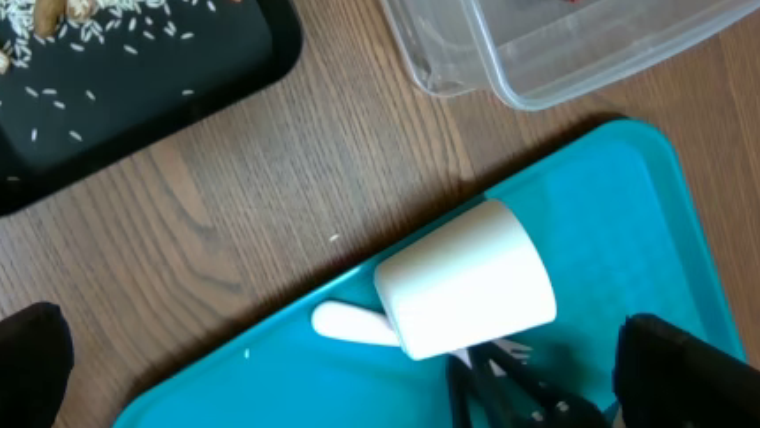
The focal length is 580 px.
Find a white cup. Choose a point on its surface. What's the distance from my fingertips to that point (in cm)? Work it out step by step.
Where the fingertips would meet: pixel (338, 336), depth ≈ 9.5 cm
White cup: pixel (467, 292), depth ≈ 31.8 cm
Ahead = object depth − fingertip depth = 31.8 − 9.5 = 22.3 cm
Right of the fingertips ≈ 6.9 cm
Down from the fingertips ≈ 5.5 cm
Distance = √(ahead² + right² + down²) = √(22.3² + 6.9² + 5.5²) = 24.0 cm
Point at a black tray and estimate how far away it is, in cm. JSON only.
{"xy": [163, 87], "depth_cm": 31.6}
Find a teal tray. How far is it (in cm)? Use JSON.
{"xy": [294, 389], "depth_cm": 35.7}
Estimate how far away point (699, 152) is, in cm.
41.9
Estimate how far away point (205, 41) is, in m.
0.32
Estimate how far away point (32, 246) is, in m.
0.31
